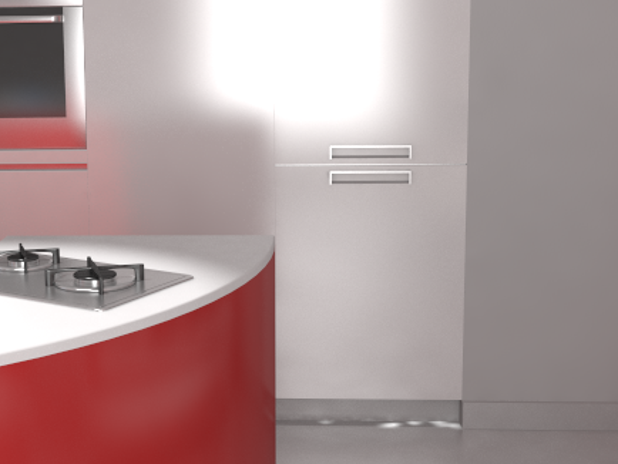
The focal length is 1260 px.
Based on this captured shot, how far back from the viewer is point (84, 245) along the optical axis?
2.71m

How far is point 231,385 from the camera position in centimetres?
243

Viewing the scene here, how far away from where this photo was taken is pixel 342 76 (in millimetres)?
3967

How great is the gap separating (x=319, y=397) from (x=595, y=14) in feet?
4.86

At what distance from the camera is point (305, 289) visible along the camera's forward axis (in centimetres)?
410

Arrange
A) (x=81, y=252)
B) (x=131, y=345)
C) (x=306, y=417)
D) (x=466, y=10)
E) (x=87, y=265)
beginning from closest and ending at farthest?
(x=131, y=345) → (x=87, y=265) → (x=81, y=252) → (x=466, y=10) → (x=306, y=417)

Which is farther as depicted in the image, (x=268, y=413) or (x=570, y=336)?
(x=570, y=336)

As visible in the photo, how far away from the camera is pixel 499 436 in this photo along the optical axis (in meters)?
4.13

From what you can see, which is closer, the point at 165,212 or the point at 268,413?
the point at 268,413

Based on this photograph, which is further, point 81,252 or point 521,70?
point 521,70

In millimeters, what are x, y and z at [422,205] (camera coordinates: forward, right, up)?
(4058, 353, 84)

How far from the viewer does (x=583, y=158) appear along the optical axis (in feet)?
13.3

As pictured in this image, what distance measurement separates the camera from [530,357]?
13.7 ft

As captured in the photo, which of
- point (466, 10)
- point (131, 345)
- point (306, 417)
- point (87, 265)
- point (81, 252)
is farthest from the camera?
point (306, 417)

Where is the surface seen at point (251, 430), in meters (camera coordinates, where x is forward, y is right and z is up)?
(2.56, -0.12, -0.40)

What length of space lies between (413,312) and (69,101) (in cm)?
129

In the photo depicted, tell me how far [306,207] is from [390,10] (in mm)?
666

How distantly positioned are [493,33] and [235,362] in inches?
74.0

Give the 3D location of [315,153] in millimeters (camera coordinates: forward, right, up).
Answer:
(4012, 18, 250)

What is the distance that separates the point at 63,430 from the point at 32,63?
7.02ft

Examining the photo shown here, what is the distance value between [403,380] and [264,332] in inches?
63.5

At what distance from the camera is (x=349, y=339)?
4.14 m

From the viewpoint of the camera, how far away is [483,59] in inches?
156
